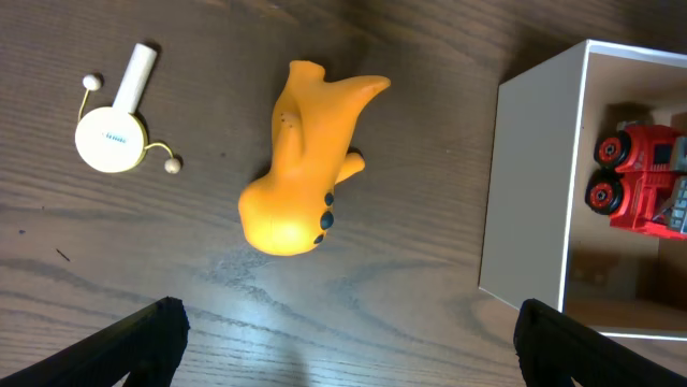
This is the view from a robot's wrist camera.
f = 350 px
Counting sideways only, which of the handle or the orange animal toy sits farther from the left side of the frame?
The orange animal toy
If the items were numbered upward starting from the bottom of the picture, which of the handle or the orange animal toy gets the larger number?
The handle
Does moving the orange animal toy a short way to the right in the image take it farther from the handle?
Yes
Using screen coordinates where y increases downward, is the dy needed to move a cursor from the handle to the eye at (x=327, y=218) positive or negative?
Positive
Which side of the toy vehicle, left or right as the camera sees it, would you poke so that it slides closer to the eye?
Right
